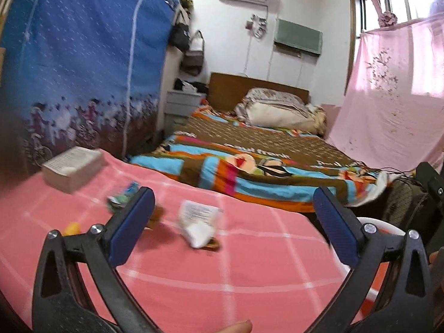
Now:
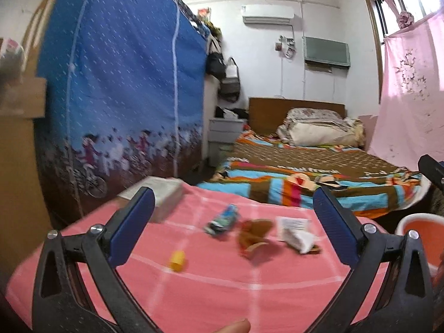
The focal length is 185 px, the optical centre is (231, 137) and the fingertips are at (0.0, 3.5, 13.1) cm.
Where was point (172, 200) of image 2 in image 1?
[87, 171]
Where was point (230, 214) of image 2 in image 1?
[132, 190]
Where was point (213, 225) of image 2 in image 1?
[110, 201]
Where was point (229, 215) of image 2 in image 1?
[131, 192]
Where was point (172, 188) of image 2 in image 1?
[90, 159]
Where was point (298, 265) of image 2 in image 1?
[185, 261]
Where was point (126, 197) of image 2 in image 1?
[47, 166]
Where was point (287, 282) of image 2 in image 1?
[166, 277]
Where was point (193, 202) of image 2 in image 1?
[107, 175]
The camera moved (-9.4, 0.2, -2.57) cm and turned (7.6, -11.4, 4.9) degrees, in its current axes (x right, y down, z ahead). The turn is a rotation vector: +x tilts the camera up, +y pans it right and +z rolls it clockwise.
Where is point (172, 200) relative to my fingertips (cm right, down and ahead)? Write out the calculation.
Same point in image 1: (87, 171)
Lens distortion: too large to triangulate
Depth ≈ 33.1 cm
Right of the camera ≈ -11.5 cm
Down from the camera ≈ 12.3 cm
From the fingertips = (right, down, depth) - fingertips = (-11.5, 12.3, 33.1) - (0.0, 3.5, 13.1) = (-11.5, 8.8, 20.0) cm
If I closed now, would that point be between the fingertips? no
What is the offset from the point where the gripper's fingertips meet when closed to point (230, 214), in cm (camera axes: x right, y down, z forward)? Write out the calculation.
Same point in image 1: (132, 190)
Lens distortion: too large to triangulate
Depth ≈ 28.5 cm
Right of the camera ≈ -0.1 cm
Down from the camera ≈ 12.6 cm
From the fingertips = (right, down, depth) - fingertips = (-0.1, 12.6, 28.5) - (0.0, 3.5, 13.1) = (-0.1, 9.1, 15.4) cm
If I closed now, would that point be between the fingertips? no
